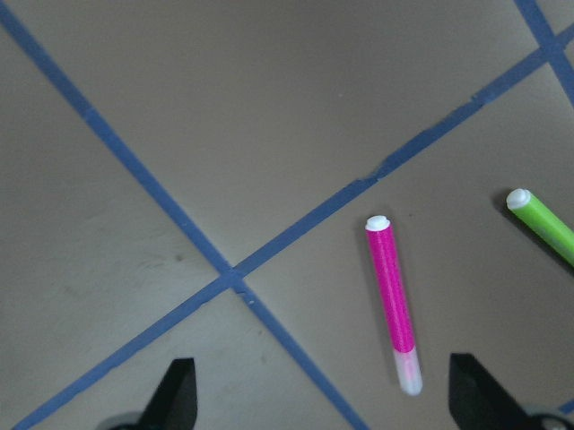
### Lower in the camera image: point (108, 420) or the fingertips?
point (108, 420)

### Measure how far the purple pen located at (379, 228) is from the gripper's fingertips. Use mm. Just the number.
118

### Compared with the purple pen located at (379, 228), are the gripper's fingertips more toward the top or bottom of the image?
bottom

